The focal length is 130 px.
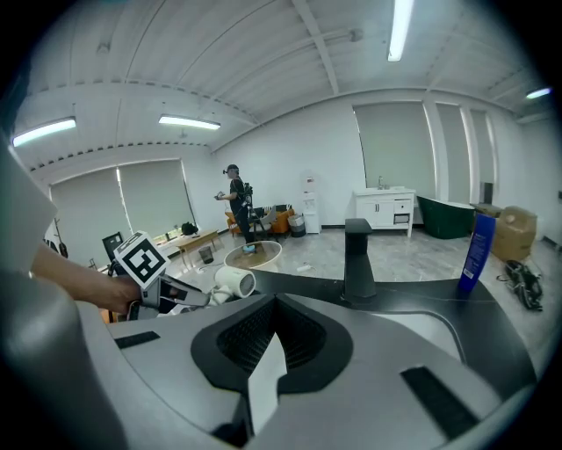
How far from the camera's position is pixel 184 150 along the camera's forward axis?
2.85 metres

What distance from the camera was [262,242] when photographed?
1.58 m

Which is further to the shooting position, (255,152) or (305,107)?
(255,152)

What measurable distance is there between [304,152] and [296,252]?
6.574 feet

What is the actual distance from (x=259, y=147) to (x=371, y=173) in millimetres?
2517

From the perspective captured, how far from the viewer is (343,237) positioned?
7.354ft

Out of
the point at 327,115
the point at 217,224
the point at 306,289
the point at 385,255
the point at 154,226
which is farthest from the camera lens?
the point at 217,224

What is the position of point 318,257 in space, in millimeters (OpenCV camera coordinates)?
(563, 404, 1831)

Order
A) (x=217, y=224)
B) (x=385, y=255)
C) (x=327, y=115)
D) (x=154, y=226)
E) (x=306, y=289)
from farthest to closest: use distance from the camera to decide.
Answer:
(x=217, y=224)
(x=154, y=226)
(x=327, y=115)
(x=385, y=255)
(x=306, y=289)

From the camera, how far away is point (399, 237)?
5.722 ft

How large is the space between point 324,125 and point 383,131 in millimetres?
1122

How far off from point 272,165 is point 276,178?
318 mm

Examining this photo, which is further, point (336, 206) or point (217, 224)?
point (217, 224)

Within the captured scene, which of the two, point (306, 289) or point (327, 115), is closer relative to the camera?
point (306, 289)

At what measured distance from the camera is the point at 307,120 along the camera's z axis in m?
2.21

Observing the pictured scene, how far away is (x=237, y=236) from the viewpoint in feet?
11.21

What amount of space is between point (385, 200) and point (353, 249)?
2238 mm

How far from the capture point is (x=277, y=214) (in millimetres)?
2707

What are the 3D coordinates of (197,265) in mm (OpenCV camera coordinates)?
(-1489, 675, 2155)

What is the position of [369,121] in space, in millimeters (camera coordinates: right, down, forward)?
(1674, -1985, 1778)

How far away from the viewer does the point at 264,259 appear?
1425 millimetres

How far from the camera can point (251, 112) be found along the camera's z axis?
222.6cm

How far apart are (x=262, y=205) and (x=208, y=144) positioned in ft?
8.22
